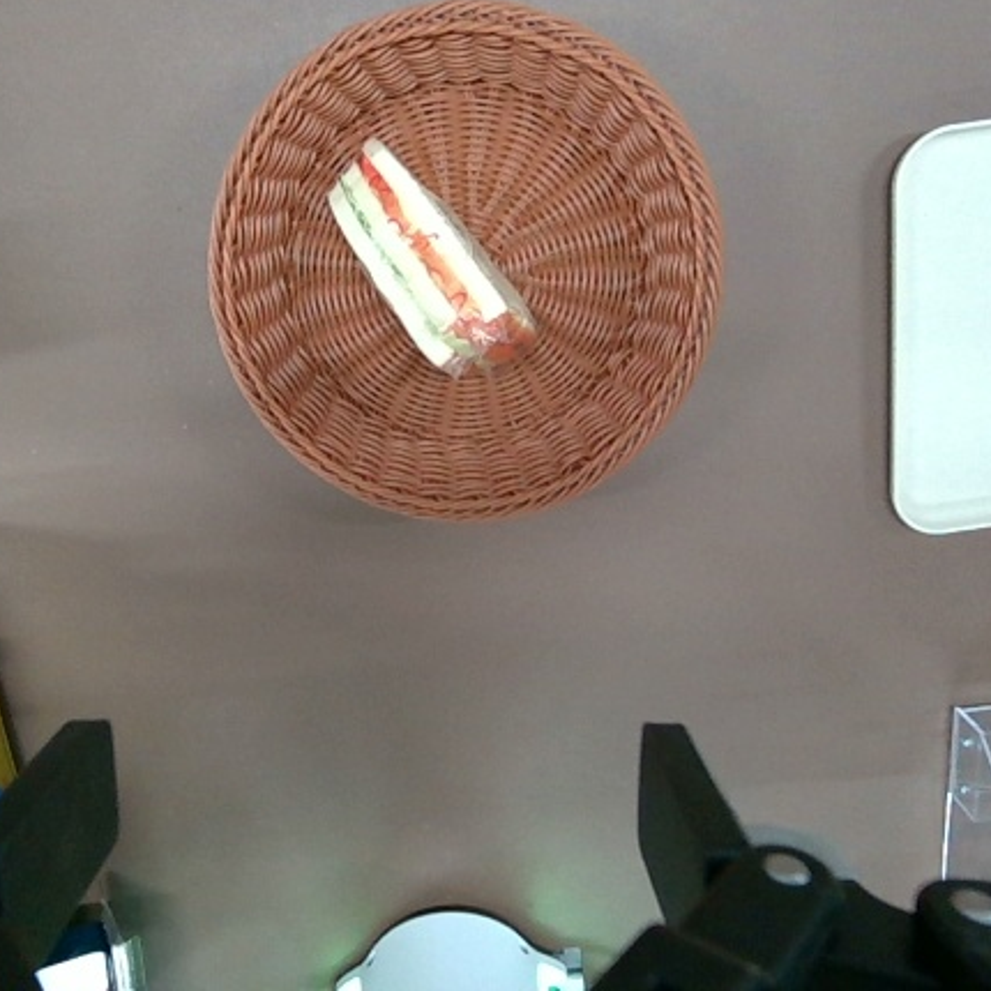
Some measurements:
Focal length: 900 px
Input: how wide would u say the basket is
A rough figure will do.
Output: 0.29 m
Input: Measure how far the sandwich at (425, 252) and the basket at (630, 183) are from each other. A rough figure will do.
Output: 0.15 m
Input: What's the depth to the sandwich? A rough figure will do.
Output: 0.47 m
